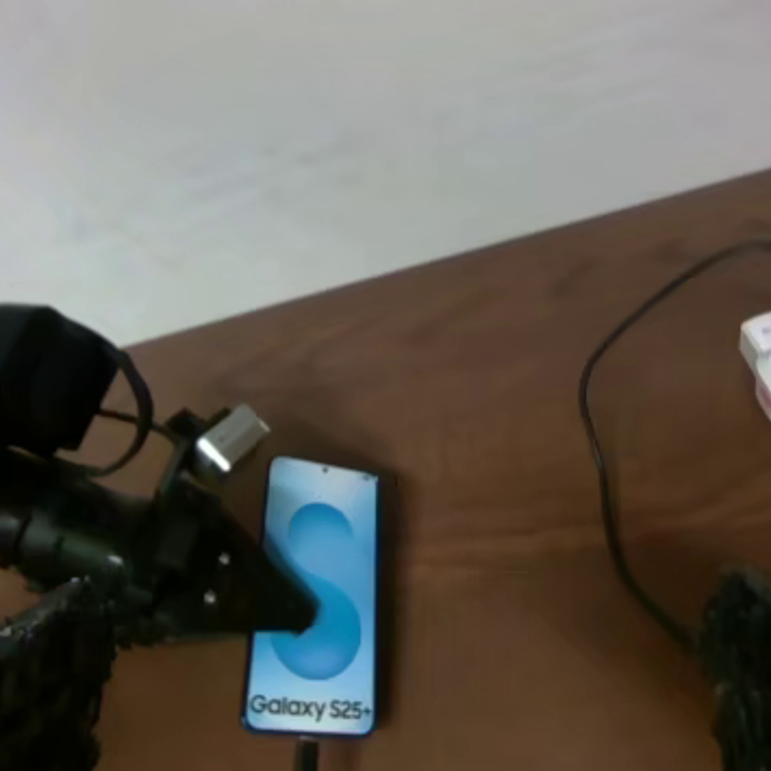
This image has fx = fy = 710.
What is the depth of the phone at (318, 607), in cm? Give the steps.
Physical span ≈ 15.2 cm
Edges: (307, 735), (331, 464)
Apparent span = √((331 − 307)² + (735 − 464)²) = 272 px
Depth = focal length × physical span ÷ apparent span = 710 × 15.2 ÷ 272 = 39.7 cm
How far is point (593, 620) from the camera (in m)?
0.406
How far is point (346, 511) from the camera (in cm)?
43.2
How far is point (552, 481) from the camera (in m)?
0.481
